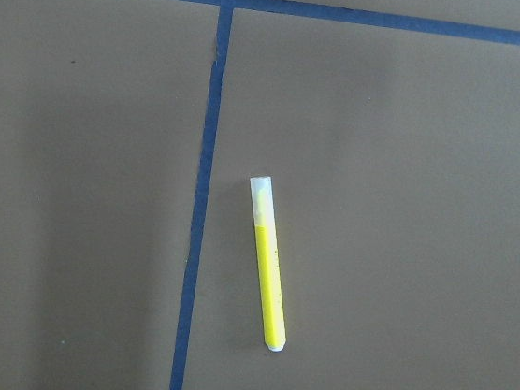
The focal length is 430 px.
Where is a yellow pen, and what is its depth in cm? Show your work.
Pixel: (267, 253)
Endpoints: (260, 176), (276, 350)
Size in pixels = √((276 - 260)² + (350 - 176)²) = 175 px
Real size ≈ 13.4 cm
Distance from the camera = focal length × real size / size in pixels = 430 × 13.4 / 175 = 32.9 cm
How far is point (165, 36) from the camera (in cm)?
32.5
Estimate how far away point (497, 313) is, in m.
0.334
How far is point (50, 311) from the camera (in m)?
0.339
